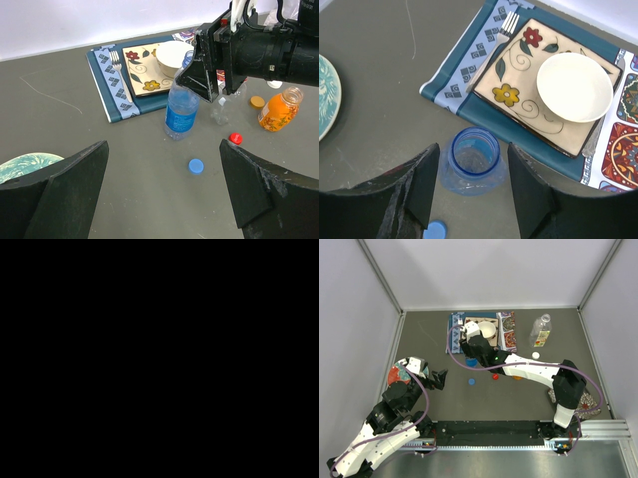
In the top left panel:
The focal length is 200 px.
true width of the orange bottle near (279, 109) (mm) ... 66
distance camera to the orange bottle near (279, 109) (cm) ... 43.3
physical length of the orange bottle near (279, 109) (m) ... 0.118
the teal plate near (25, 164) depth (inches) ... 15.4
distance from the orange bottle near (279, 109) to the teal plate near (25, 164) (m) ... 0.555
